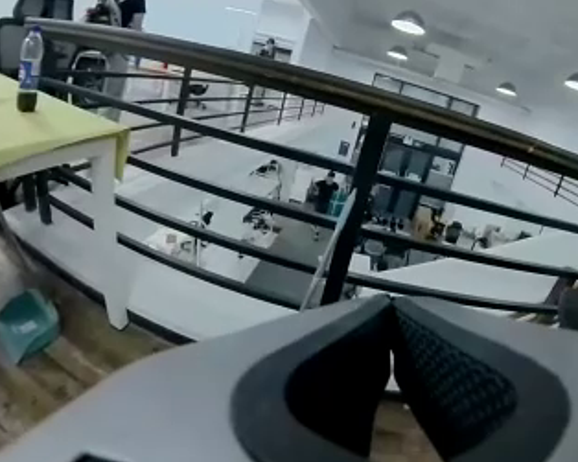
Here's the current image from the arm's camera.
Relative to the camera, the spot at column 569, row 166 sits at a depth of 20.7 inches.
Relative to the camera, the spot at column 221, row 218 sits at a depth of 173.5 inches.
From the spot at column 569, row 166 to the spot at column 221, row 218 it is 168.6 inches.
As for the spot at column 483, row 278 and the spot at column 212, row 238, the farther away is the spot at column 483, row 278.
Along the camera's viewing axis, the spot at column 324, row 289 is 37.5 inches out.
